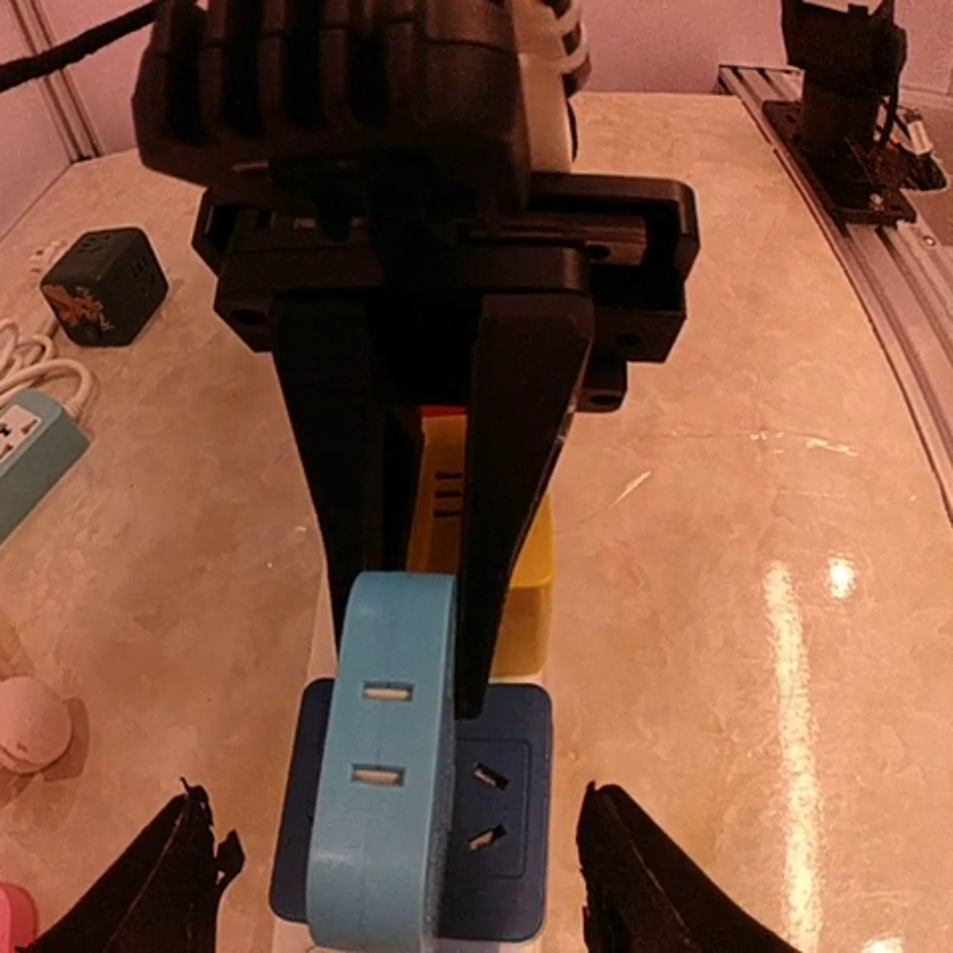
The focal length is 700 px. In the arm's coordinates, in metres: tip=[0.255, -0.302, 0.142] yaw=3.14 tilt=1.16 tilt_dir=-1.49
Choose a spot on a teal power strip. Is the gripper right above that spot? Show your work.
Teal power strip: pixel (12, 465)
Where the gripper would land: (395, 824)
Gap right in the picture ≈ -0.217 m
Gap up in the picture ≈ 0.198 m
Picture right, in the arm's axes = (cos(yaw), sin(yaw)) = (cos(3.14), sin(3.14)) = (-1.000, 0.002)
Picture up, in the arm's axes = (-sin(yaw), cos(yaw)) = (-0.002, -1.000)
Move = gap right × picture right + gap up × picture up = -0.217 × (-1.000, 0.002) + 0.198 × (-0.002, -1.000) = (0.217, -0.198) m
Goal = tip + move = (0.255, -0.302) + (0.217, -0.198) = (0.472, -0.500) m
Distance to move = √(0.217² + (-0.198)²) = 0.294 m
Lined up (within 0.02 m)? 0.294 ≥ 0.02, so no
